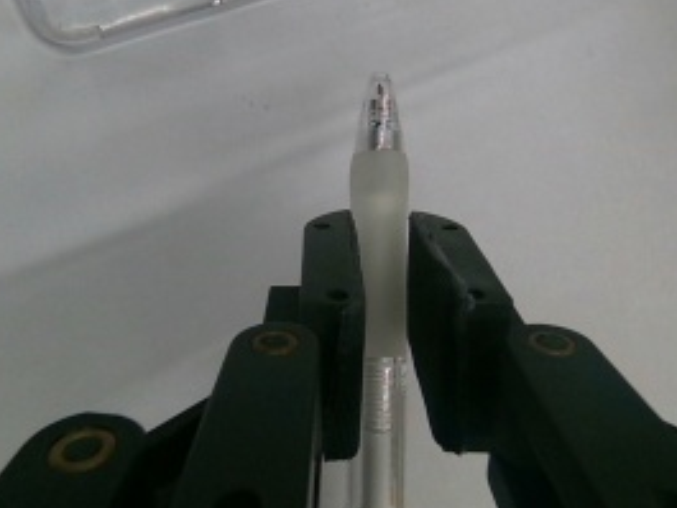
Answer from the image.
### pen visible? Answer in JSON.
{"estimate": true}

### quick check: the spot at (x=39, y=470) or the spot at (x=601, y=26) closer to cam? Answer in JSON.
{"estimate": "spot at (x=39, y=470)"}

### What depth does the camera see the spot at (x=149, y=233) at, in inches? No need to be exact. Answer in JSON.
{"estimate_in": 5}

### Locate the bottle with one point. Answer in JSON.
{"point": null}

